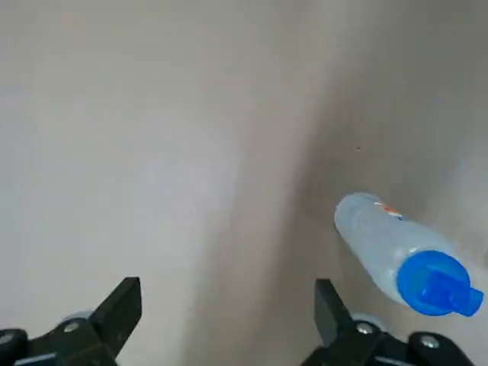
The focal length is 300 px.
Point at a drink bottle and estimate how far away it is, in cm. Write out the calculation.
Position in the image: (386, 248)
Edges: (385, 294), (428, 227)
Size in the image = √((428 - 385)² + (294 - 227)²) = 80 px
Physical size ≈ 8.6 cm
Depth = focal length · physical size / size in the image = 300 · 8.6 / 80 = 32.2 cm
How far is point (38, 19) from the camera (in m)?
0.494
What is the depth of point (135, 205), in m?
0.539
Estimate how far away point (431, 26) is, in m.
0.453
